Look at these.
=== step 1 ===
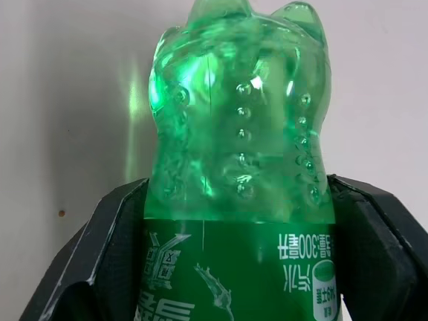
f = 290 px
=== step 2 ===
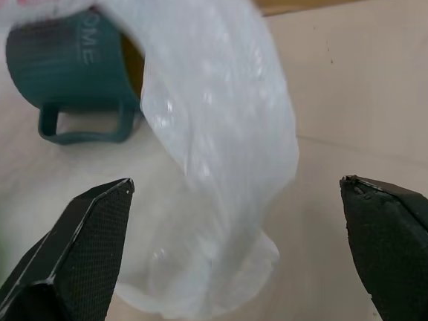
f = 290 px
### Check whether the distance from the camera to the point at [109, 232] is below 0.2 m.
yes

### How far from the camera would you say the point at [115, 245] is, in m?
0.084 m

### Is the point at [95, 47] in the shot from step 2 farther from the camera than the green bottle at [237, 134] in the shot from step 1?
yes

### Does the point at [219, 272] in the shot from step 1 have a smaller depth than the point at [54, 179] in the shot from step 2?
yes

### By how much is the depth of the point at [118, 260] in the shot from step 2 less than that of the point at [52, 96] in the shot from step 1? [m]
0.021 m

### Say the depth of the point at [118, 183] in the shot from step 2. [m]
0.092 m

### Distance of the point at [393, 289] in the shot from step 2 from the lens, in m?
0.072 m

